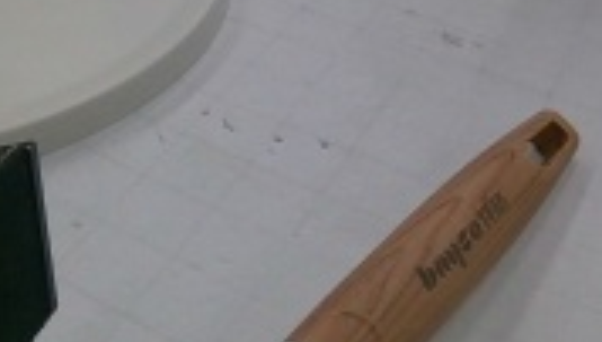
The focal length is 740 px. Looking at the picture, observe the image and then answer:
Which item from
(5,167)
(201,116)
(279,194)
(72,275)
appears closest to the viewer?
(5,167)

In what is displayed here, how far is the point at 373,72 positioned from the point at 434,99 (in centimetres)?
2.4

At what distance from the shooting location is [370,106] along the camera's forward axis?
24.0 cm

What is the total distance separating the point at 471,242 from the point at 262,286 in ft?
0.18

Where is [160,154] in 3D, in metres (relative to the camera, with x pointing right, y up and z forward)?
(-0.041, 0.005, 0.220)

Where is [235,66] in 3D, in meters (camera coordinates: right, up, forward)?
(-0.022, 0.036, 0.251)

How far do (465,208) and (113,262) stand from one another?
0.299ft

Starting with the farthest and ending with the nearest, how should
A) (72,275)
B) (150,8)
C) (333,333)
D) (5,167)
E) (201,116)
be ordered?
(150,8) > (201,116) > (72,275) > (333,333) > (5,167)

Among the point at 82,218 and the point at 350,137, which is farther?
the point at 350,137

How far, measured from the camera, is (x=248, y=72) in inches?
9.80

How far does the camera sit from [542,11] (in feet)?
0.94

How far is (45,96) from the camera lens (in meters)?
0.22

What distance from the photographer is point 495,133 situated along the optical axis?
0.23m

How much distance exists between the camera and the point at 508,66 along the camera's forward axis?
10.24 inches

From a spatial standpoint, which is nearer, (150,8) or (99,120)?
(99,120)

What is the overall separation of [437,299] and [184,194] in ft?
0.26

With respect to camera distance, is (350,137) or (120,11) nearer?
(350,137)

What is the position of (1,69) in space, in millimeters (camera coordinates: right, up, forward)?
(-92, 31, 227)

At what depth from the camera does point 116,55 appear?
0.771 feet

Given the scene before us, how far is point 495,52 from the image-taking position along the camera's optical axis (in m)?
0.27

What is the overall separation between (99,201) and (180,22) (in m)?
0.07

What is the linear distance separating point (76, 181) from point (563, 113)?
157 millimetres

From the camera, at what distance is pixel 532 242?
0.669ft
